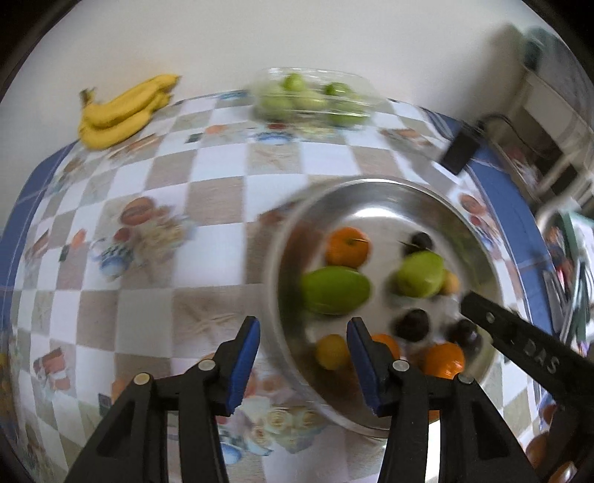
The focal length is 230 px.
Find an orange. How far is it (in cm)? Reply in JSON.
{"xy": [349, 245], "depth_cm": 17.9}
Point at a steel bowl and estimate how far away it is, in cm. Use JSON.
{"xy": [392, 208], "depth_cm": 22.4}
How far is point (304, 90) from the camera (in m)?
0.274
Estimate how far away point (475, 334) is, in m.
0.162
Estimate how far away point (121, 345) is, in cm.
15.1
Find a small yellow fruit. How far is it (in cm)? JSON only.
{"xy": [333, 354], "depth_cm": 15.2}
